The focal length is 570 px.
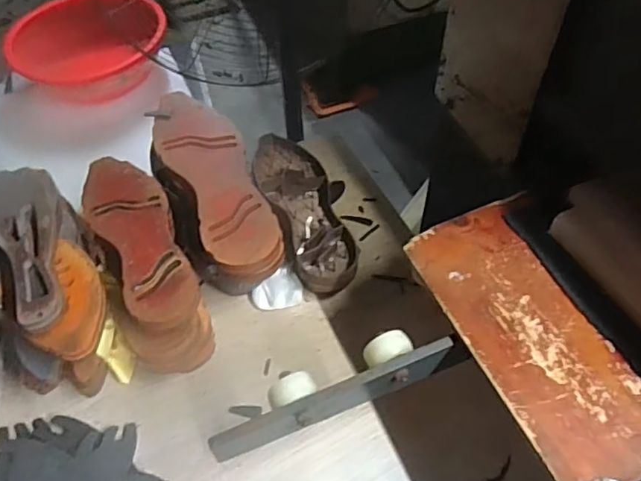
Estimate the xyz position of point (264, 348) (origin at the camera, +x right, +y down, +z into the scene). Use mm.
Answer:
(-74, 140, 745)

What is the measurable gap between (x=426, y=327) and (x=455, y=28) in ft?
1.230

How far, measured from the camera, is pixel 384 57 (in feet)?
6.543

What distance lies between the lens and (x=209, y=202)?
705 mm

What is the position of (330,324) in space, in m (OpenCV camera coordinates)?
(0.013, 0.111, 0.764)

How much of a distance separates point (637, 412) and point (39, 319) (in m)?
0.542

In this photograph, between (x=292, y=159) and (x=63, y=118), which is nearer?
(x=292, y=159)

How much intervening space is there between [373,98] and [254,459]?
168.1 centimetres

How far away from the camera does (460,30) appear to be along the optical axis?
26.72 inches

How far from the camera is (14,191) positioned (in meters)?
0.631

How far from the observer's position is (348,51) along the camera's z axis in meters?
2.021

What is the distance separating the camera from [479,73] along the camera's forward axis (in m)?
0.670

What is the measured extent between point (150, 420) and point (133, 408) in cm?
3.0

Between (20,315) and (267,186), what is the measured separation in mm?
394

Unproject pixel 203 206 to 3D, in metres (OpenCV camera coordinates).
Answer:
(-0.146, -0.042, 0.700)

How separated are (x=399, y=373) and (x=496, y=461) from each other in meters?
0.206

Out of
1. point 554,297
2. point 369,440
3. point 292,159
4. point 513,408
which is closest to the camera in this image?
point 513,408

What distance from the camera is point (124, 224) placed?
0.693 metres

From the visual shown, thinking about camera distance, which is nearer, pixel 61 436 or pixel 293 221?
pixel 61 436

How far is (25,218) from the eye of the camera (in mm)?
621

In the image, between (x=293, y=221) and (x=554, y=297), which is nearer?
(x=554, y=297)

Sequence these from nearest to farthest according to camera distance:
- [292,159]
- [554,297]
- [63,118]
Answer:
[554,297] → [292,159] → [63,118]

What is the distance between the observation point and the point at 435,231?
0.601 meters
